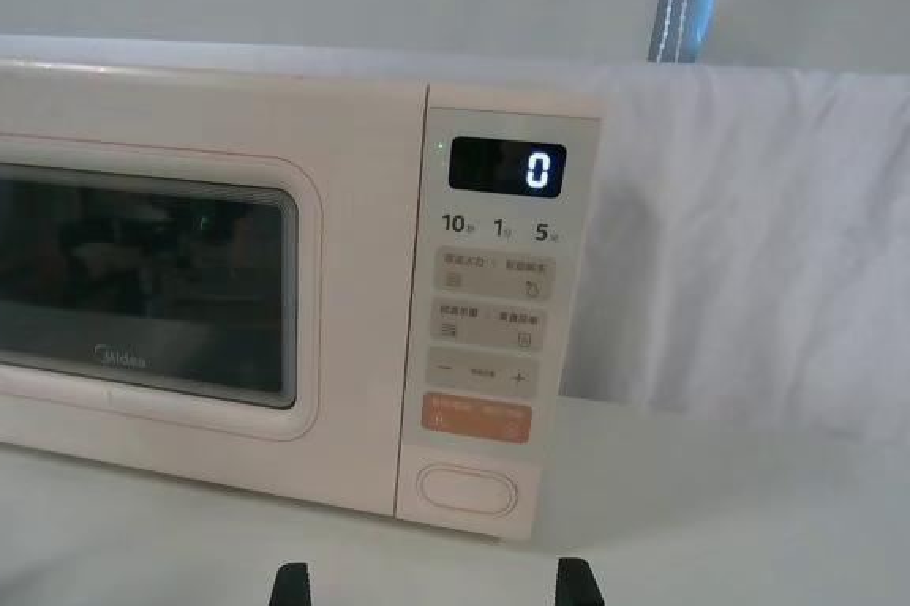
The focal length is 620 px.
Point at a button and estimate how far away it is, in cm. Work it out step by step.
Position in the image: (462, 488)
Edge pixels: (417, 481), (515, 498)
Size in the image = √((515 − 417)² + (498 − 481)²) = 99 px
Physical size ≈ 5.6 cm
Depth = focal length × physical size ÷ size in the image = 620 × 5.6 ÷ 99 = 35.1 cm
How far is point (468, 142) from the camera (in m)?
0.28
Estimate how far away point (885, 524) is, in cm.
43.1
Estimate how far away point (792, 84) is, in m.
0.53
